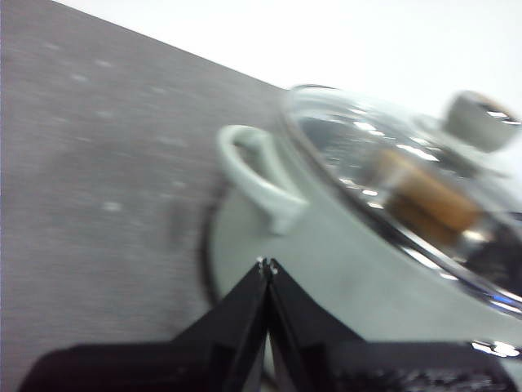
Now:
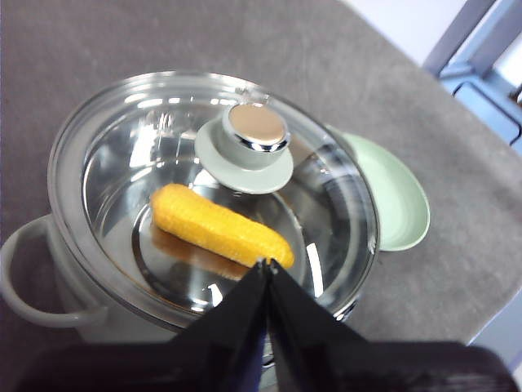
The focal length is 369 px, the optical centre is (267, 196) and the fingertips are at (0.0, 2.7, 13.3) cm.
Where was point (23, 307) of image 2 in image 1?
[242, 166]
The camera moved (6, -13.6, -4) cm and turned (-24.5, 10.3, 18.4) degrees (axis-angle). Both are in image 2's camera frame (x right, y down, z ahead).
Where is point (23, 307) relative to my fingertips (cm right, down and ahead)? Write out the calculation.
Match in image 1: (242, 166)
Lens distortion: small
Without the rotation = (242, 166) rotated by (24.5, -10.3, -18.4) degrees = (128, 13)
Shift in y = 13 − 307 = -294 px
Pixels from centre = 13 − 196 = -183 px
Depth = (focal length × move down − pixels from centre × move ahead) / shift = (369 × (-13.6) − (-183) × (-4)) / (-294) = (-5018.4 − 732) / (-294) = -5750.4 / (-294) = 19.6 cm
Right of the camera = (x − centre x) × depth / focal length = (23 − 267) × 19.6 / 369 = -13.0 cm
Down from the camera = (y − centre y) × depth / focal length = (307 − 196) × 19.6 / 369 = 5.9 cm
From the fingertips = (right, down, depth) − fingertips = (-13.0, 5.9, 19.6) − (0.0, 2.7, 13.3) = (-13.0, 3.2, 6.3) cm
Between the fingers? no
